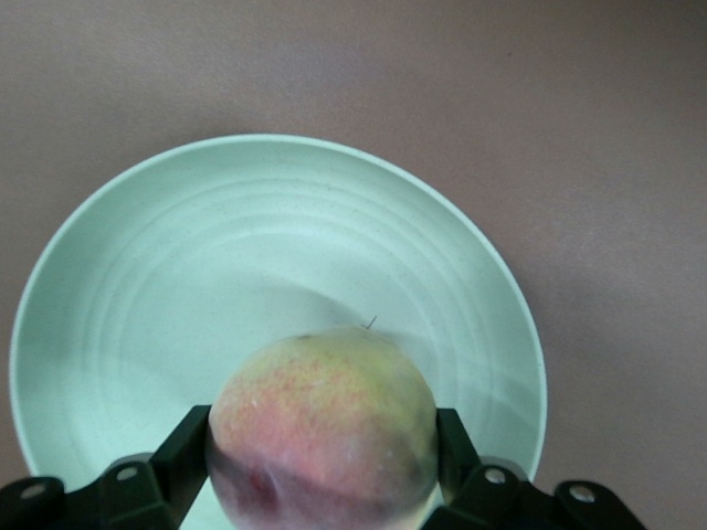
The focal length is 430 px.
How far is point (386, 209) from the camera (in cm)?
17.7
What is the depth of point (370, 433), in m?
0.112
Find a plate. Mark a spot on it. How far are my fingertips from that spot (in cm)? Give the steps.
Where the fingertips would meet: pixel (328, 422), depth ~ 16.4 cm
Plate: pixel (229, 245), depth ~ 18.8 cm
Forward = object depth - fingertip depth = 18.8 - 16.4 = 2.4 cm
Right of the fingertips ~ -4.5 cm
Down from the fingertips ~ -6.9 cm
Distance = sqrt(forward**2 + right**2 + down**2) = sqrt(2.4**2 + (-4.5)**2 + (-6.9)**2) = 8.6 cm
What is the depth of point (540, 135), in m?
0.180
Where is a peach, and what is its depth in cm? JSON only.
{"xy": [323, 441], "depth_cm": 11.2}
